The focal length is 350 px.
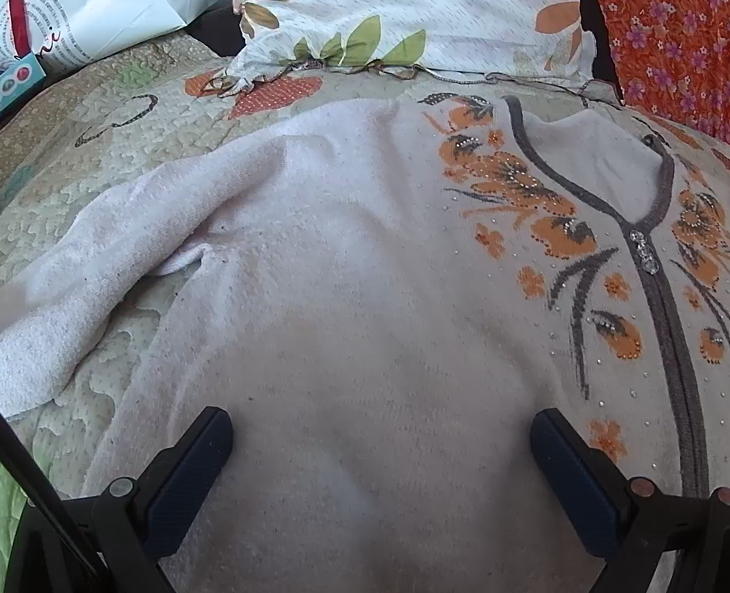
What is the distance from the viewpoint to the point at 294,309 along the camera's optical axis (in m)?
0.13

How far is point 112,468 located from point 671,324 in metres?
0.23

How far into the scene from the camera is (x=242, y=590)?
0.226ft

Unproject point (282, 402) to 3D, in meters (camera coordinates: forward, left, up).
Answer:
(0.109, 0.027, -0.034)

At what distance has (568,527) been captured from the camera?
0.08 m

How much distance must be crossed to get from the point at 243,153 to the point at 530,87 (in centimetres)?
28.6

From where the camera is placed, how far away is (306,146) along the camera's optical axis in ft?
0.64

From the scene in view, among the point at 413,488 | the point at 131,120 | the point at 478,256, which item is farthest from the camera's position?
the point at 131,120

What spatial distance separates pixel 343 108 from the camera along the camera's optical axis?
199 millimetres

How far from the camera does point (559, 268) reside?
140mm

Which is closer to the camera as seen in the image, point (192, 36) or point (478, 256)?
point (478, 256)

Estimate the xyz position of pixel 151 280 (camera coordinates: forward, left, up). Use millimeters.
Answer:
(154, 107, 9)

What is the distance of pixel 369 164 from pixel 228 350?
123mm

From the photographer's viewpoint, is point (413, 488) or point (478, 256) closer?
point (413, 488)

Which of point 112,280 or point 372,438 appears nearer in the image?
point 372,438

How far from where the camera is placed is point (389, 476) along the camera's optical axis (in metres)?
0.09

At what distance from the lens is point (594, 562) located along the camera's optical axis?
0.07 meters

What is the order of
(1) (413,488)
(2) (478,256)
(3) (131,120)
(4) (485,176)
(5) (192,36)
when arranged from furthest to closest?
(5) (192,36)
(3) (131,120)
(4) (485,176)
(2) (478,256)
(1) (413,488)

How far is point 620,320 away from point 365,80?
0.29 metres

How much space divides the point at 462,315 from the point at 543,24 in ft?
1.10

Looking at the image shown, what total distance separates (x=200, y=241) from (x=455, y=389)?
5.10 inches

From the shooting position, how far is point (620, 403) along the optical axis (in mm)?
98

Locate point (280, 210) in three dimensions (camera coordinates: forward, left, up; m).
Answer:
(0.173, 0.043, 0.044)
